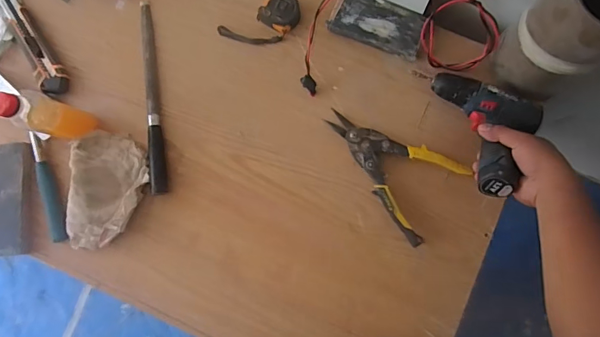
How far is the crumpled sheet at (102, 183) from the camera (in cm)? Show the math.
Opposite edges: (102, 131), (102, 247)
Actual size ~ 17.9 cm
Apparent size = 247 - 131 = 116 px
Focal length ~ 430 px
Distance from the camera = focal length * actual size / apparent size = 430 * 17.9 / 116 = 66.4 cm
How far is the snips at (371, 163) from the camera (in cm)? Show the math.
Opposite edges: (332, 107), (418, 246)
Actual size ~ 25.0 cm
Apparent size = sqrt((418 - 332)**2 + (246 - 107)**2) = 163 px
Distance from the camera = focal length * actual size / apparent size = 430 * 25.0 / 163 = 66.0 cm
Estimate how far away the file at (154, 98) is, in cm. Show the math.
Opposite edges: (143, 1), (160, 194)
Actual size ~ 31.2 cm
Apparent size = sqrt((160 - 143)**2 + (194 - 1)**2) = 194 px
Distance from the camera = focal length * actual size / apparent size = 430 * 31.2 / 194 = 69.2 cm
